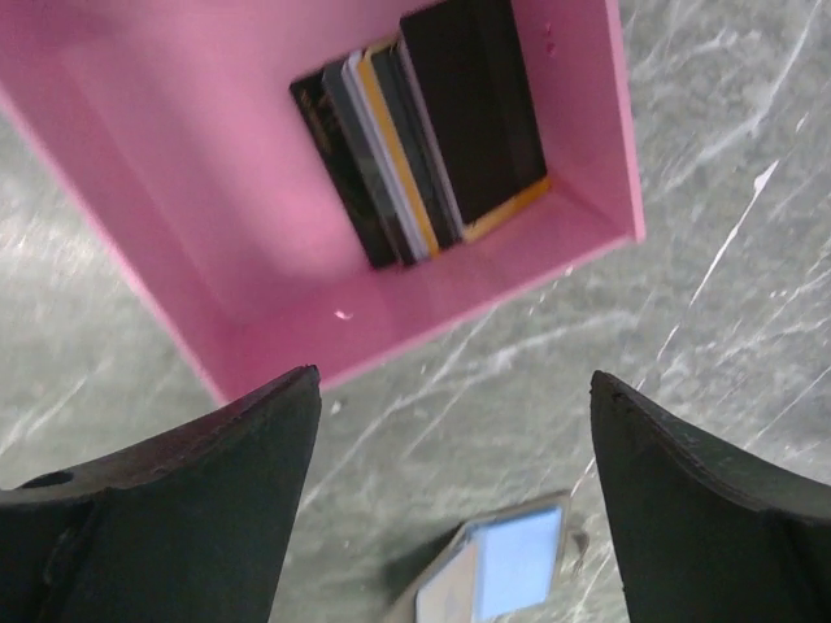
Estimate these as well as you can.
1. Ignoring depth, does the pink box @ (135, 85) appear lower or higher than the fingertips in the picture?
Higher.
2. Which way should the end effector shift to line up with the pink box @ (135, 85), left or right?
Left.
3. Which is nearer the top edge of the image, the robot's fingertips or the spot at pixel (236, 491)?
The robot's fingertips.
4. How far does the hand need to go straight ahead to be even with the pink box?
102 mm.
